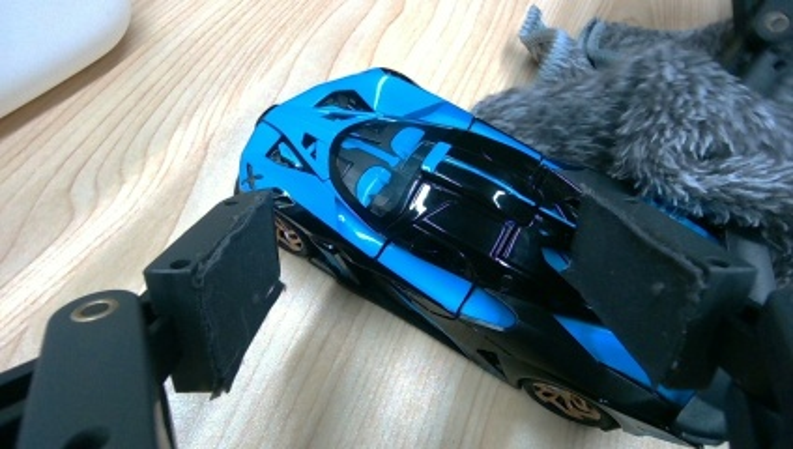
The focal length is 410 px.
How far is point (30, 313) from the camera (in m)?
0.113
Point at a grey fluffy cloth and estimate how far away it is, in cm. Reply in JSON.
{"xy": [634, 109], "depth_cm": 10.6}
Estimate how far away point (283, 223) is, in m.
0.107
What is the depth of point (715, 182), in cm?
9.4
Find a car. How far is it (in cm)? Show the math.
Location: (427, 210)
Endpoints: (450, 345), (561, 163)
Size in pixels = √((561 − 450)² + (345 − 163)²) = 213 px
Physical size ≈ 5.8 cm
Distance = focal length × physical size ÷ size in pixels = 410 × 5.8 ÷ 213 = 11.2 cm
